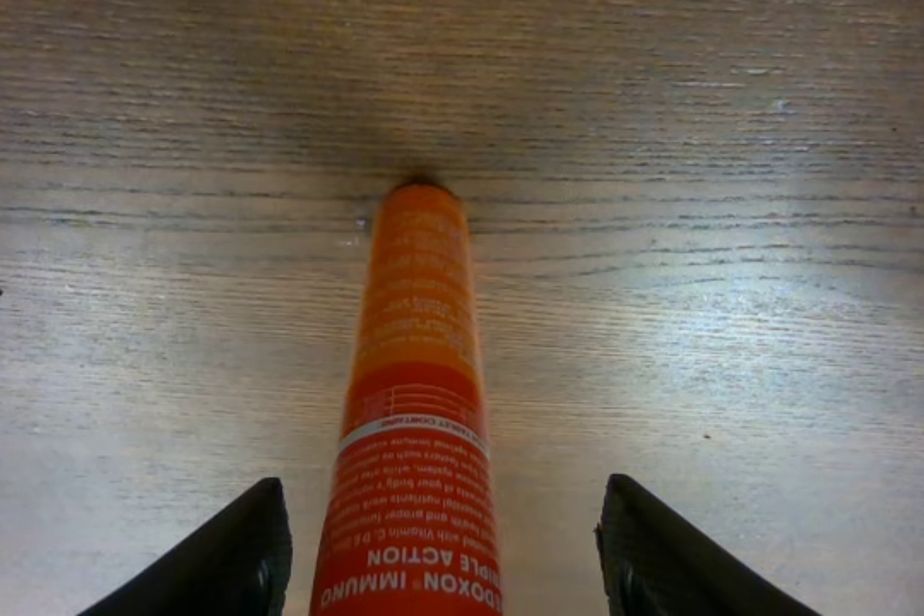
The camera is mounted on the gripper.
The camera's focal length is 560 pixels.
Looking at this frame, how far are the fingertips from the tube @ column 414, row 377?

2.3 centimeters

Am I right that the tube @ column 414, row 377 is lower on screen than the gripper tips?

no

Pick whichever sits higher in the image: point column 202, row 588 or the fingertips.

the fingertips

